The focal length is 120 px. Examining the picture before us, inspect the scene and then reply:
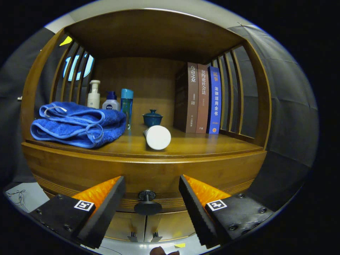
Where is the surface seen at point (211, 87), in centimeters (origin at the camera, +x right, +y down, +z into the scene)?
(14.2, -15.1, 34.8)

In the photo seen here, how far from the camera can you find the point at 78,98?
0.316 metres

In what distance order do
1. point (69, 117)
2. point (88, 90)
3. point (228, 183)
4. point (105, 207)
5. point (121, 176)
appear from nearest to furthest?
point (105, 207), point (121, 176), point (69, 117), point (228, 183), point (88, 90)

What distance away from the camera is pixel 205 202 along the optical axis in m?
0.076

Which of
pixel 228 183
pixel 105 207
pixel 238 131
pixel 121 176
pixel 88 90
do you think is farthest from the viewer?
pixel 88 90

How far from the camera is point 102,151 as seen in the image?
0.136 meters

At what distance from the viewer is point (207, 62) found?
18.20 inches

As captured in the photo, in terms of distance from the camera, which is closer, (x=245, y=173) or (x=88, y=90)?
(x=245, y=173)

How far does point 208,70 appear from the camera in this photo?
1.132 ft

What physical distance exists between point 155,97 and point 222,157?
395mm

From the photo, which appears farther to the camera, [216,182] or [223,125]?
[223,125]

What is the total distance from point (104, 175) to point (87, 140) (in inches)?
2.61

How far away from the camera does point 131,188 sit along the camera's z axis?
128mm

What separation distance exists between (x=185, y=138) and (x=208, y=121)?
15.1 centimetres

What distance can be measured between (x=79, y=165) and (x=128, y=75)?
45.8 centimetres

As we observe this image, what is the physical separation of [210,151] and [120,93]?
0.429m

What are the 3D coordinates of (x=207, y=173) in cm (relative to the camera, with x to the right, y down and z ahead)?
(5.6, 7.4, 15.0)

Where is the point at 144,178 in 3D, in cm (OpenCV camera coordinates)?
(-3.1, 7.3, 13.1)

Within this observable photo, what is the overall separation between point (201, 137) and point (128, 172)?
0.731ft

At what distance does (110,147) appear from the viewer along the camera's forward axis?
0.154 meters

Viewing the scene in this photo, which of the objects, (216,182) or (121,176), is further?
(216,182)

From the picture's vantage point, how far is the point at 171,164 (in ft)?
0.450

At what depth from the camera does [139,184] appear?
0.426 feet
